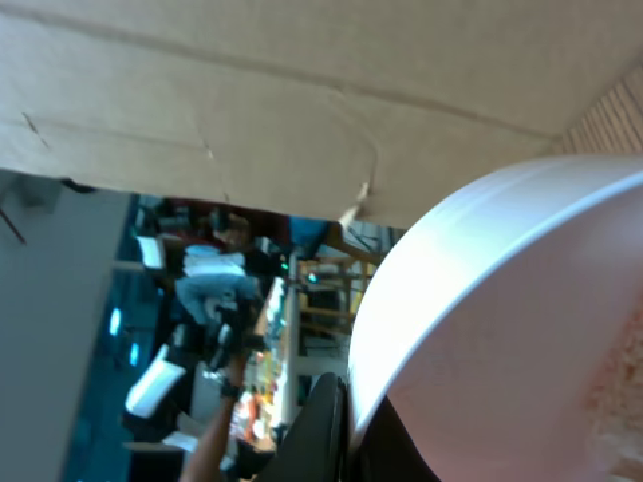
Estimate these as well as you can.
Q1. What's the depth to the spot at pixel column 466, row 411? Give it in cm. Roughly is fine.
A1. 12cm.

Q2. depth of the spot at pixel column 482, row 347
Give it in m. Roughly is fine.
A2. 0.12m.

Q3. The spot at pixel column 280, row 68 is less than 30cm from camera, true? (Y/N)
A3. Y.

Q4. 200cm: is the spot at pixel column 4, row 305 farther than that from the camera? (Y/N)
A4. Y.

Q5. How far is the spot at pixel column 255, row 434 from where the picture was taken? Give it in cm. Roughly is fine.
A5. 157cm.

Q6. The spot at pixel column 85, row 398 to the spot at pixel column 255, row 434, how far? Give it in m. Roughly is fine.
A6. 2.41m.

